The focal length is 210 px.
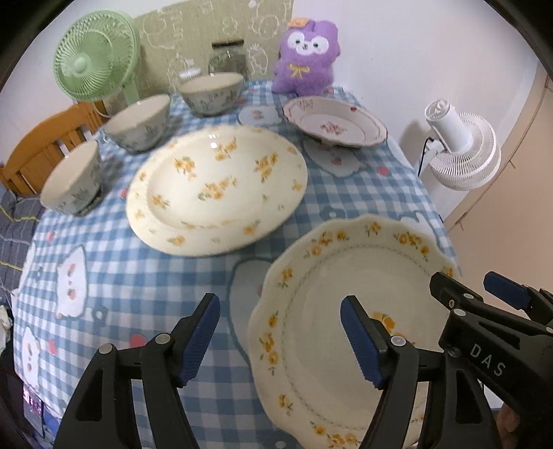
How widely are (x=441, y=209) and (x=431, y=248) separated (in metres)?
1.221

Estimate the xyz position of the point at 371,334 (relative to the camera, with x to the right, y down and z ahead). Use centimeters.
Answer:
(3.8, 3.8, 7.5)

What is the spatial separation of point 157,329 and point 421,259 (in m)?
0.261

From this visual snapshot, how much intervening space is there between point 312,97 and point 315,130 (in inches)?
3.69

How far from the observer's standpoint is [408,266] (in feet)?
0.587

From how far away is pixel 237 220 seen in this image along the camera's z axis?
184 mm

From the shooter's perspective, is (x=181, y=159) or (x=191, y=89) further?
(x=191, y=89)

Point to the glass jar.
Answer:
[229, 59]

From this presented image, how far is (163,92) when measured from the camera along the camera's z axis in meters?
0.418

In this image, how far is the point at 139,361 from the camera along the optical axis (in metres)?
0.061

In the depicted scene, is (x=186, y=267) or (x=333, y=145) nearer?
(x=186, y=267)

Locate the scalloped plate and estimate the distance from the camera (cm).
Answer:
(332, 311), 16.3 cm

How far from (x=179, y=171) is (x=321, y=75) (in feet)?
1.176

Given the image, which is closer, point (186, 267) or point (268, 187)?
point (186, 267)

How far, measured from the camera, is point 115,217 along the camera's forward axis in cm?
21.8

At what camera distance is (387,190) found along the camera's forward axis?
0.835 feet

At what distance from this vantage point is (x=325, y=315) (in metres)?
0.160

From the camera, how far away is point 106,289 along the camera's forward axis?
17.0 centimetres

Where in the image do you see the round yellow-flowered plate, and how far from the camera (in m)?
(217, 190), 0.233 m

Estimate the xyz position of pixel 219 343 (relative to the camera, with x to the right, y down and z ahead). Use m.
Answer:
(-0.050, 0.085, 0.157)
